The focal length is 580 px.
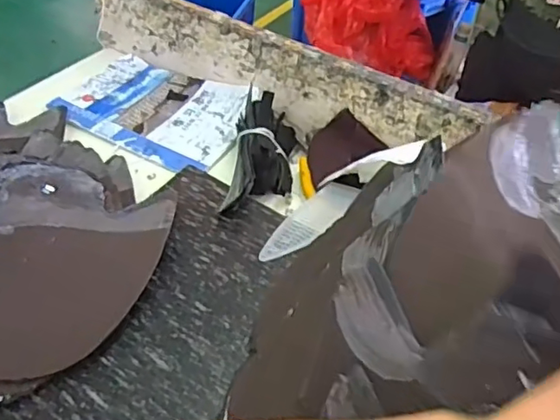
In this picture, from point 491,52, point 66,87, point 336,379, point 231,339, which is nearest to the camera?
point 336,379

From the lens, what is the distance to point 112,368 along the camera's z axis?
409mm

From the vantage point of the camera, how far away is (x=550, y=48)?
1048 mm

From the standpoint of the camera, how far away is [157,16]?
648 millimetres

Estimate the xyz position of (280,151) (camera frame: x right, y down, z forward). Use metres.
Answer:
(0.000, -0.059, 0.574)

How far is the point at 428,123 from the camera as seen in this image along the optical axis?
1.768ft

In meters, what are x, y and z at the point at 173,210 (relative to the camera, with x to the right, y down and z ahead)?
(-0.089, -0.001, 0.484)

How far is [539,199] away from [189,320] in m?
0.255

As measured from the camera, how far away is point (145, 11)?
655mm

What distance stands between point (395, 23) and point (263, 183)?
1358mm

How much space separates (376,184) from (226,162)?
0.666ft

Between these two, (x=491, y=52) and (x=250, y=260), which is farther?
(x=491, y=52)

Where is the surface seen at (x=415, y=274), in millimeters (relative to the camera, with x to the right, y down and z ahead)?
(78, 37, 350)

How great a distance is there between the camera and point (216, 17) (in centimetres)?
61.0

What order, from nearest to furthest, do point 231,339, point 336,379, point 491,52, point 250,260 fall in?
point 336,379, point 231,339, point 250,260, point 491,52

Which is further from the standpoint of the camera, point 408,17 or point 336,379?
point 408,17

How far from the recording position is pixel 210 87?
661mm

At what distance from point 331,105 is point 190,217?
0.626ft

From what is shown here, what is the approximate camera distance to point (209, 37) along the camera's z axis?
622 millimetres

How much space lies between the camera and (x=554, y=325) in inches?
12.17

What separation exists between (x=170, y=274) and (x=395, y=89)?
10.43 inches

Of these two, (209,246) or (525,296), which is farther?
(209,246)

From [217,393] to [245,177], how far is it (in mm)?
188
